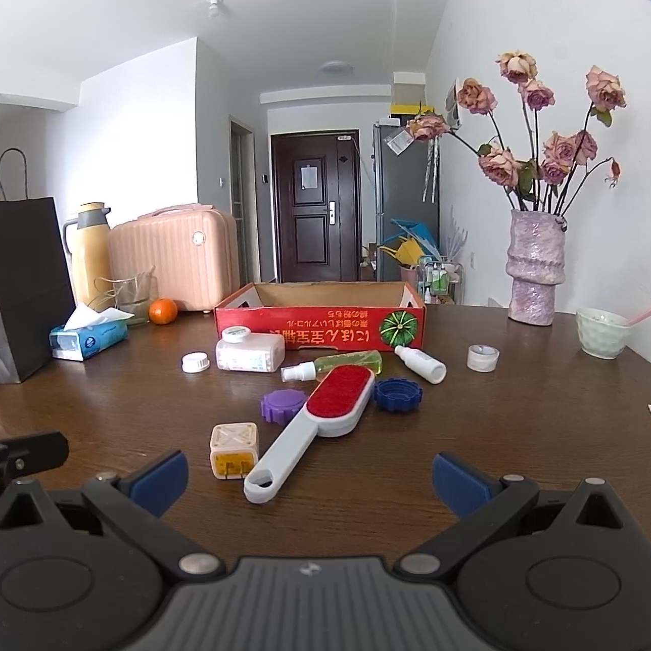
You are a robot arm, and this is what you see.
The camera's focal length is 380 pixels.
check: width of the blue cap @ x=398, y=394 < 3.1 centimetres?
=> no
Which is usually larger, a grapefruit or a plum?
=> A grapefruit is usually larger than a plum.
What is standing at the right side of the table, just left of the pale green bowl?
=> It is a vase holding pink flowers.
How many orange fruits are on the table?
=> There is one orange fruit on the table.
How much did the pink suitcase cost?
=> Can't tell from the photo.
